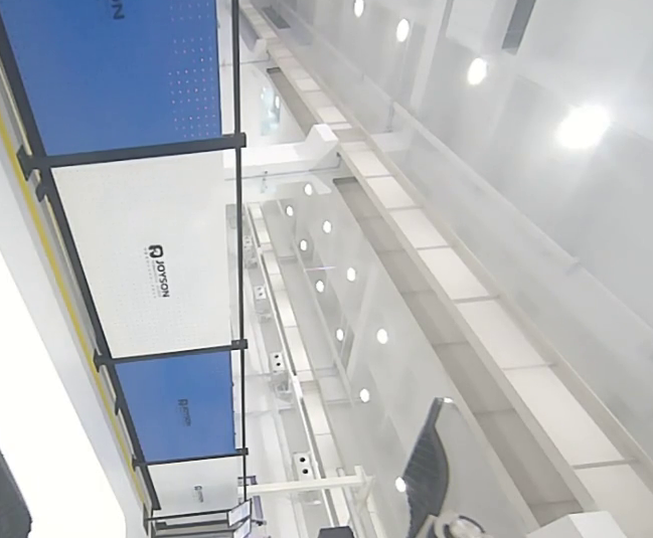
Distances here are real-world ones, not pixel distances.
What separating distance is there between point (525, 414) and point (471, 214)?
69.30 inches

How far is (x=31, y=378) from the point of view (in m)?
0.435

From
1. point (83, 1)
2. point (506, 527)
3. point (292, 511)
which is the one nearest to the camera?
point (506, 527)

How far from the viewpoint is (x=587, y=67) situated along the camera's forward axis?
3519mm

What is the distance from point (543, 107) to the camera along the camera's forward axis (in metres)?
3.796

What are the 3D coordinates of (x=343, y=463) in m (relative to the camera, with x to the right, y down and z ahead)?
(0.164, 2.190, 4.969)

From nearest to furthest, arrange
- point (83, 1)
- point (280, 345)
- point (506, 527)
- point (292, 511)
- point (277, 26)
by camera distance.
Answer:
point (506, 527)
point (83, 1)
point (292, 511)
point (280, 345)
point (277, 26)

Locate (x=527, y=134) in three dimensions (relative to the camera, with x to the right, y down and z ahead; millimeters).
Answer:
(1258, -855, 3907)

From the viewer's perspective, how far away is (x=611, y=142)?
339.0 cm

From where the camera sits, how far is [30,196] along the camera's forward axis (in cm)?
176.1

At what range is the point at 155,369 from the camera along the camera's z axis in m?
2.162

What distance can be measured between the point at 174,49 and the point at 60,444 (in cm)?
134.7

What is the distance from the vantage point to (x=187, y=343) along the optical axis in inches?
83.87

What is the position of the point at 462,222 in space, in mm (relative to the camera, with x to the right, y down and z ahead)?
(1028, -318, 4460)

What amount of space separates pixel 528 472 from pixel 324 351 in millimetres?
2672

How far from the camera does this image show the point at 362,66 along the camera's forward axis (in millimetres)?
5821

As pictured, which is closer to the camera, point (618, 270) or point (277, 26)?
point (618, 270)

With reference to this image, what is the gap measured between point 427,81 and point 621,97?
71.94 inches

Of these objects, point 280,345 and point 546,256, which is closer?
point 546,256

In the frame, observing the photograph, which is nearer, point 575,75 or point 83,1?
point 83,1

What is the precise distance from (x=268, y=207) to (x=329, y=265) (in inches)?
46.71

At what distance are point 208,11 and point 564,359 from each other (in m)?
3.122

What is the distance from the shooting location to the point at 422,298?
15.044 ft
